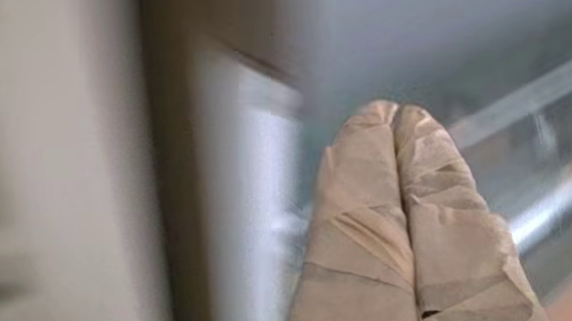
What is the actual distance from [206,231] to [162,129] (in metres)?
0.065

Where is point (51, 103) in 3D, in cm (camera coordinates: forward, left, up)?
(28.5, 9.9, 2.4)

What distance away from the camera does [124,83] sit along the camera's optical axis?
304 millimetres

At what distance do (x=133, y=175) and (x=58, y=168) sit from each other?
4.1 cm

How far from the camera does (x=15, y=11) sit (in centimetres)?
25.9

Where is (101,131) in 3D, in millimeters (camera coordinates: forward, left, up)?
(306, 84, 13)

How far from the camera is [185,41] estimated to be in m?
0.288

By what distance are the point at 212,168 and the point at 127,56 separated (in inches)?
2.66

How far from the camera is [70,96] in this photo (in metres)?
0.289

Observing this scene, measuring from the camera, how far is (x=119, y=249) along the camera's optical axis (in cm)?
34.9

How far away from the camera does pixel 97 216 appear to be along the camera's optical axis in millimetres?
329

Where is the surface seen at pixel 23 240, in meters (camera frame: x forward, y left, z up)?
(0.306, 0.119, -0.036)

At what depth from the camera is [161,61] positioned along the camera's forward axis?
0.993 ft

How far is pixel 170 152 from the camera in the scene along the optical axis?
0.336 m

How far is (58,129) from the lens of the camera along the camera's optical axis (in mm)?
293
